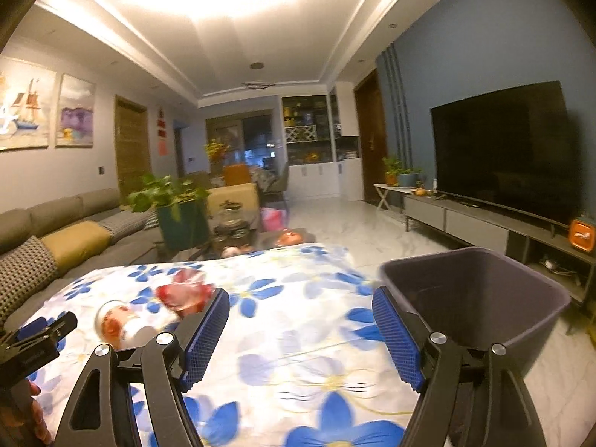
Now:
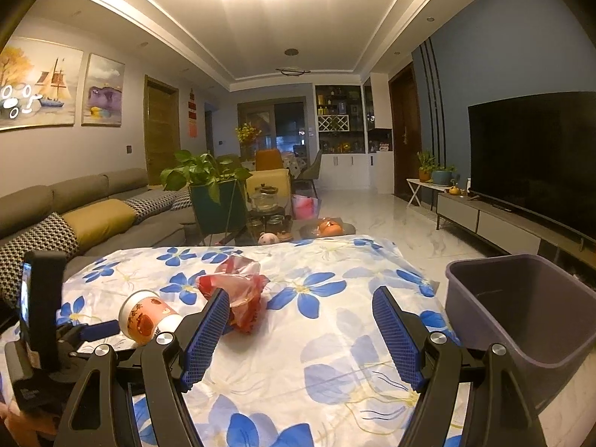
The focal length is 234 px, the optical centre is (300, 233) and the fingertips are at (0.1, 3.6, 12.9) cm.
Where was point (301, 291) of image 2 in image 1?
[244, 296]
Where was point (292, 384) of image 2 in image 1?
[227, 370]
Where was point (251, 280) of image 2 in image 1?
[197, 287]
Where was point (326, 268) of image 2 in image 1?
[268, 275]
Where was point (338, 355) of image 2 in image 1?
[265, 347]
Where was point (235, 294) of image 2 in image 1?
[185, 299]
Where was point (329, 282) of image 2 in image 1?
[269, 286]
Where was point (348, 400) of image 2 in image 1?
[269, 382]
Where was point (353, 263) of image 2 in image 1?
[294, 269]
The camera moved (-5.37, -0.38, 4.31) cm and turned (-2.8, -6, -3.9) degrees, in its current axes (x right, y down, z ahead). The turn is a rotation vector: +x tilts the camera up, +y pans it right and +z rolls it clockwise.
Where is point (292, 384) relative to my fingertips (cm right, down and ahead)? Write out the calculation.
Same point in image 1: (227, 370)
Lens distortion: too large to triangulate
Depth ≈ 16.8 cm
Right of the camera ≈ -0.7 cm
Down from the camera ≈ 12.7 cm
From the fingertips = (right, down, depth) − fingertips = (-0.7, 12.7, 16.8) − (0.1, 3.6, 12.9) = (-0.8, 9.1, 3.9) cm
Between the fingers? no
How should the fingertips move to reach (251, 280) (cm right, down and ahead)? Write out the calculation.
Same point in image 1: (197, 287)
Lens distortion: too large to triangulate
Depth ≈ 24.2 cm
Right of the camera ≈ -5.3 cm
Down from the camera ≈ 4.9 cm
From the fingertips = (right, down, depth) − fingertips = (-5.3, 4.9, 24.2) − (0.1, 3.6, 12.9) = (-5.4, 1.3, 11.3) cm
Between the fingers? no
